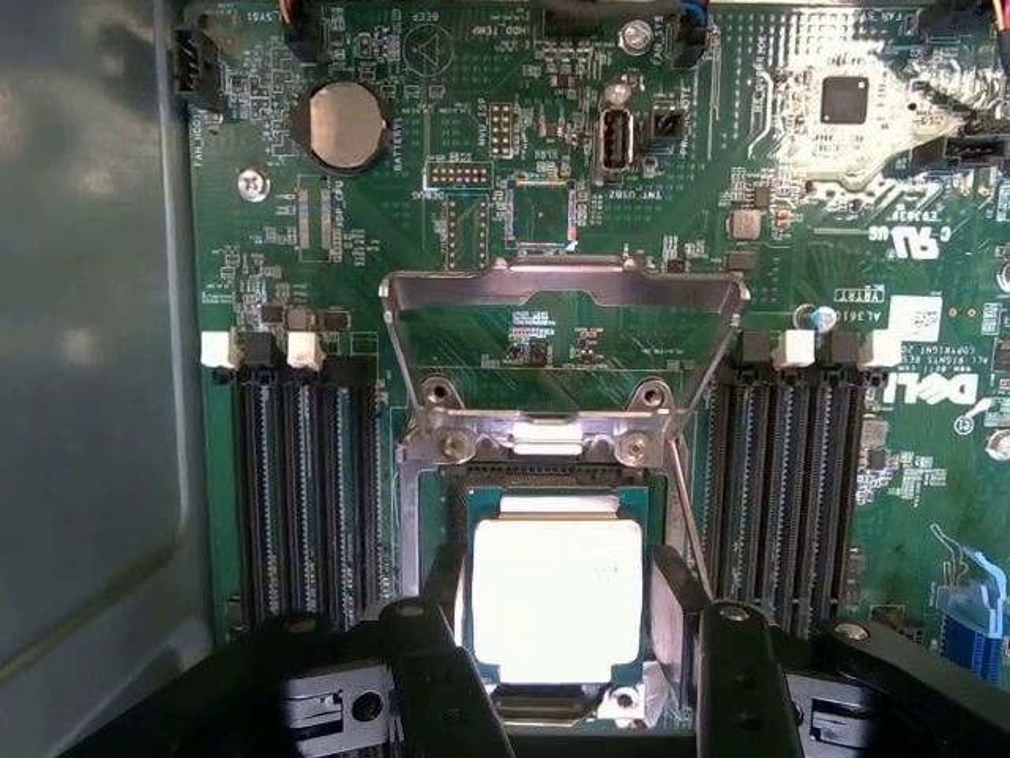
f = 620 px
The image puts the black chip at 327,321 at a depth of 15.9 centimeters.
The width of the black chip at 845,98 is 1.1 centimeters.
